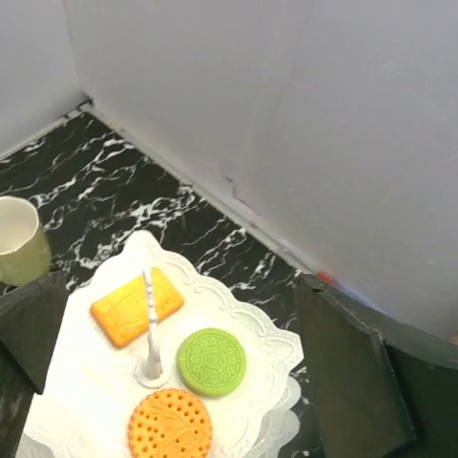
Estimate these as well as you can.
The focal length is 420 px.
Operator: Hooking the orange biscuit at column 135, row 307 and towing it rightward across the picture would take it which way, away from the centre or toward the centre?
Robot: toward the centre
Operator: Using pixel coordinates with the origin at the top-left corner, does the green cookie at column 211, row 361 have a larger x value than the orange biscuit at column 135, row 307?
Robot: yes
